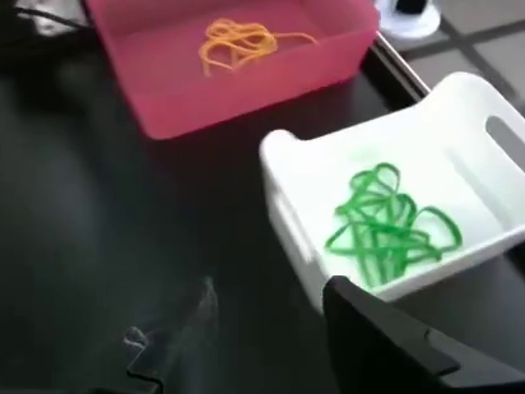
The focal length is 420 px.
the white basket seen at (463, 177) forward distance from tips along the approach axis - 0.262 meters
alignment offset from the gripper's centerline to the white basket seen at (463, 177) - right: 0.190 meters, down: 0.032 meters
